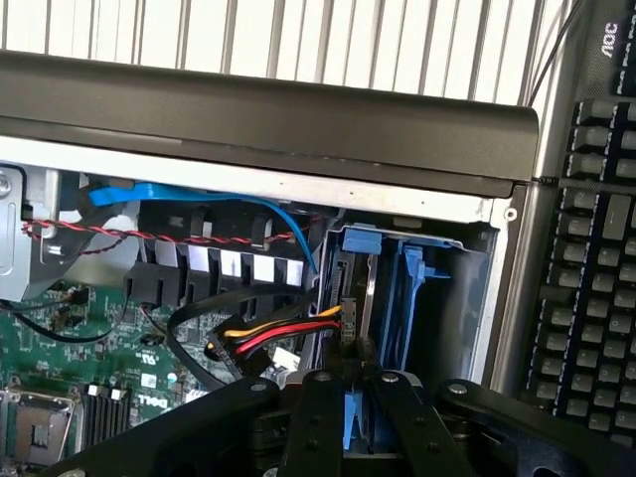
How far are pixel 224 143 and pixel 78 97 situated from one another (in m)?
0.066

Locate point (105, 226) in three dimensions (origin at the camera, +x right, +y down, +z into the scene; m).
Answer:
(-0.133, -0.010, 0.243)

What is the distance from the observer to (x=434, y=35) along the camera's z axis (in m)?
0.316

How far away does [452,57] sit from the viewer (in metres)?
0.316

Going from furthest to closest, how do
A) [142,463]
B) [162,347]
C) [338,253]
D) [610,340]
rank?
[162,347]
[610,340]
[338,253]
[142,463]

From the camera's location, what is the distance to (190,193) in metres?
0.177

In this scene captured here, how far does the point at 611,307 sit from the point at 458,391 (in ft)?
0.833

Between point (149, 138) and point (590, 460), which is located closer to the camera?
point (590, 460)

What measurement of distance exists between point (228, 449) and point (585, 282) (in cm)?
29.1

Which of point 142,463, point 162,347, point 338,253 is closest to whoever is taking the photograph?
point 142,463

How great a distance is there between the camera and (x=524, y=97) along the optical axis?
1.026ft

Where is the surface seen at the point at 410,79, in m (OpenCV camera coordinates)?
(0.077, -0.134, 0.321)

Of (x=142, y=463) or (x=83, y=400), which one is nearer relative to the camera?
(x=142, y=463)

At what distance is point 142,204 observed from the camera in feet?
0.775

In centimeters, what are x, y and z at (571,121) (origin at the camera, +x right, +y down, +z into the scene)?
(18.9, -9.0, 28.7)

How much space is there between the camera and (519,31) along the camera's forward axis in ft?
1.015

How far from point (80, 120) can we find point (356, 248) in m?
0.127

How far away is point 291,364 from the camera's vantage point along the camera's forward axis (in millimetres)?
261

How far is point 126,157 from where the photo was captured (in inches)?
6.40

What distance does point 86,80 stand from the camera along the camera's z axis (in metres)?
0.160

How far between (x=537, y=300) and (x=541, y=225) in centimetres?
6.0

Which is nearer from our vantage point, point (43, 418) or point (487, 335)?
point (487, 335)

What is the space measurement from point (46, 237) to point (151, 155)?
66 millimetres
